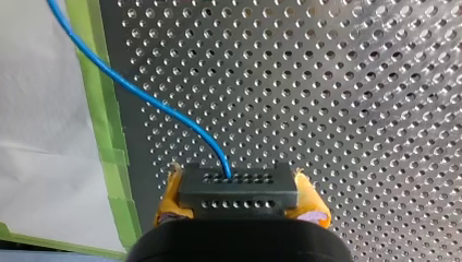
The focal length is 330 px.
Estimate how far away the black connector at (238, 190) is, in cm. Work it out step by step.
Physical size ≈ 4.1 cm
Endpoints: (179, 190), (296, 190)
Size in pixels = 296 - 179 = 117 px
Distance = focal length · physical size / size in pixels = 330 · 4.1 / 117 = 11.6 cm
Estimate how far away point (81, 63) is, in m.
0.385
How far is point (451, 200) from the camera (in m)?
0.374
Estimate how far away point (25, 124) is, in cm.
47.4
